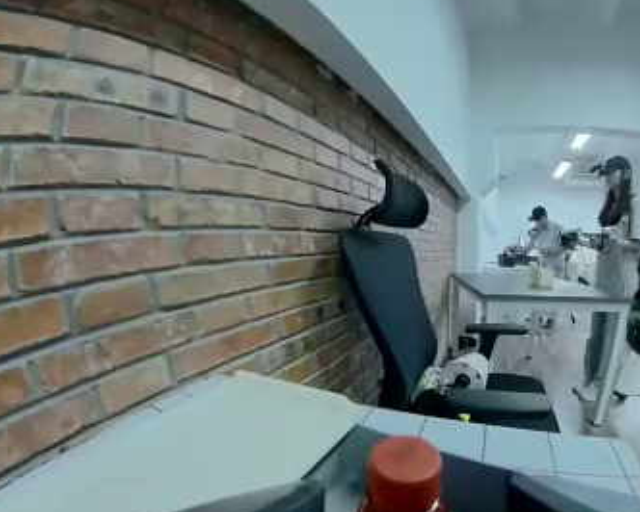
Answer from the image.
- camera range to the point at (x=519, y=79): 2.12 m
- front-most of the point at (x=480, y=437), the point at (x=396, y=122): the point at (x=480, y=437)
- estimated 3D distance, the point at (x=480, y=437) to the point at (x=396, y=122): 1.12 m
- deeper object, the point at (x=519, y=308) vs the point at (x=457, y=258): the point at (x=457, y=258)
